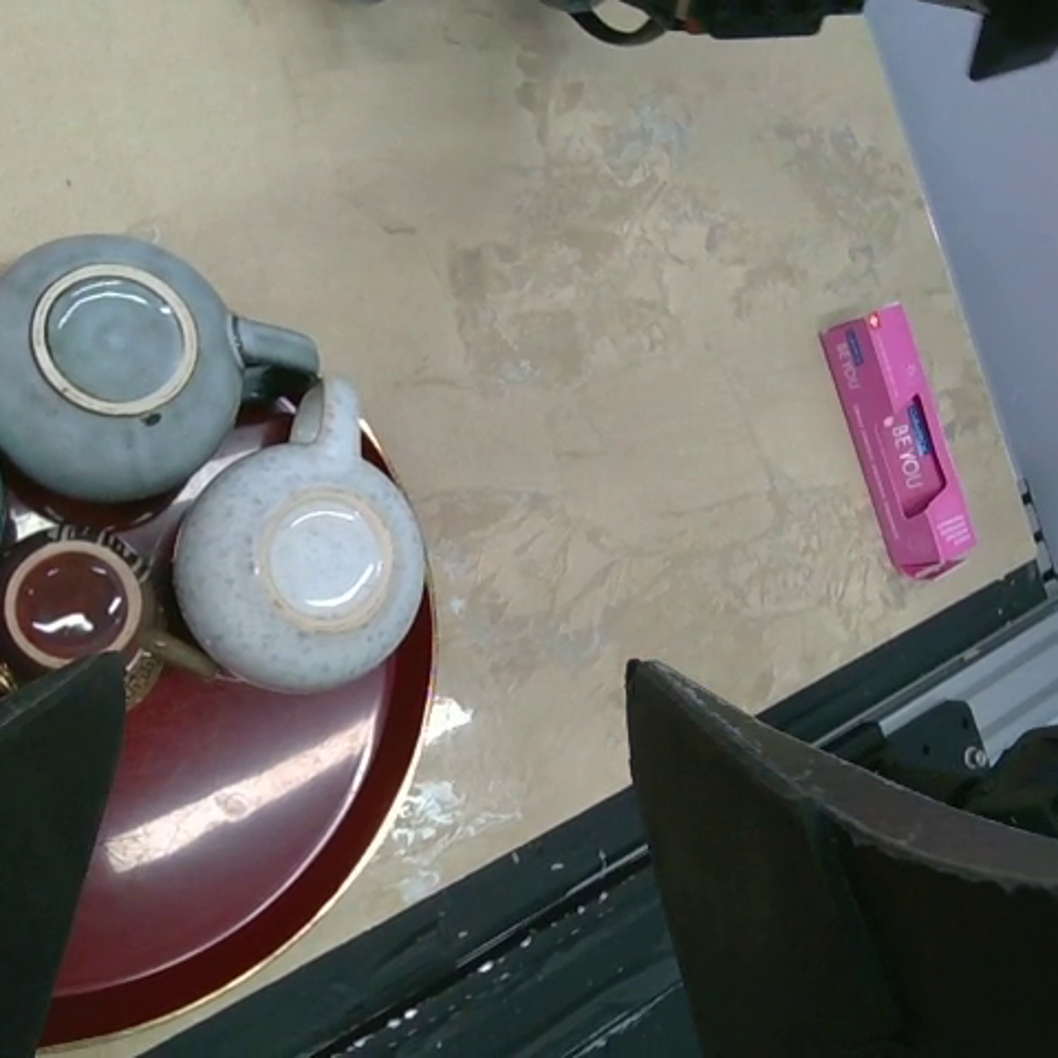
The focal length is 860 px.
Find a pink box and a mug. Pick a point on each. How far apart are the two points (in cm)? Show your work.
Pink box: at (873, 358), depth ≈ 51.8 cm
Mug: at (300, 552), depth ≈ 30.4 cm
Difference across the image ≈ 33.8 cm
Depth difference = 51.8 - 30.4 = 21.4 cm
Distance = sqrt(difference across the image^2 + depth difference^2) = sqrt(33.8^2 + 21.4^2) = 40.0 cm
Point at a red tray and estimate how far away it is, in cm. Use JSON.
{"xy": [256, 794], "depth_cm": 37.4}
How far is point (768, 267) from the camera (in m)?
0.533
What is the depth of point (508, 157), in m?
0.468
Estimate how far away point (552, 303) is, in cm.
46.7
